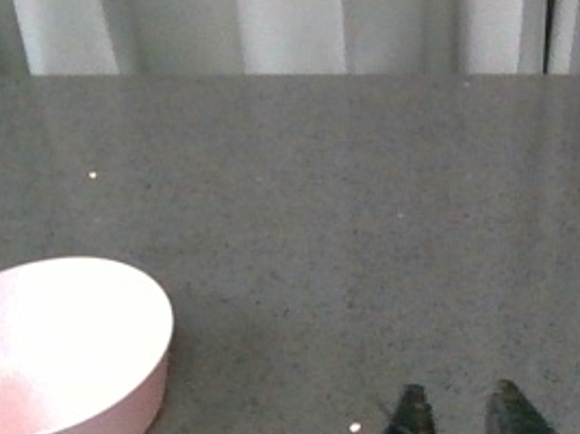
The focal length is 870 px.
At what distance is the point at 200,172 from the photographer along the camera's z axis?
1.969 ft

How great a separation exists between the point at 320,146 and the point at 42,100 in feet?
0.788

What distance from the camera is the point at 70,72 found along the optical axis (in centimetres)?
75.9

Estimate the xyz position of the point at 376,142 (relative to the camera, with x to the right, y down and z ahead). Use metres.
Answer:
(0.063, -0.054, 0.622)

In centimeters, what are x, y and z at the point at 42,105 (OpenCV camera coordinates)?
(-19.3, -8.8, 70.6)

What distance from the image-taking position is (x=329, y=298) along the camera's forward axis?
18.68 inches

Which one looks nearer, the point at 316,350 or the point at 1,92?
the point at 316,350

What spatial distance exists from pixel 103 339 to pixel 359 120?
0.290 metres

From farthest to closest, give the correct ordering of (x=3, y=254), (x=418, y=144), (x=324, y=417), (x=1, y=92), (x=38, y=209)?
(x=1, y=92) > (x=418, y=144) > (x=38, y=209) > (x=3, y=254) > (x=324, y=417)

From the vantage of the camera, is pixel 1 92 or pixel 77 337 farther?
pixel 1 92

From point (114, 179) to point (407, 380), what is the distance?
277 mm

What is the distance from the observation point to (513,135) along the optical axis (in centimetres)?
62.0

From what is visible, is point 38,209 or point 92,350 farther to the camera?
point 38,209

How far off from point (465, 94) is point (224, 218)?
24.8 cm

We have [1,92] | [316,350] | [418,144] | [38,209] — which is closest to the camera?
[316,350]

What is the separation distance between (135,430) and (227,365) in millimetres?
63

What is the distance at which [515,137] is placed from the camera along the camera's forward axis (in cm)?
61.6

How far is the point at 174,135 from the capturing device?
0.650m

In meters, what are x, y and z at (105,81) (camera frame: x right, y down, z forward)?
(-0.152, -0.114, 0.744)

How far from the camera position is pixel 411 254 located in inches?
19.84

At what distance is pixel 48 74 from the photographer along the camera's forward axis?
76.3 centimetres

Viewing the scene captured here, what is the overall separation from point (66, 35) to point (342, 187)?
0.304 m

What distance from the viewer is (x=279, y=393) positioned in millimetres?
416
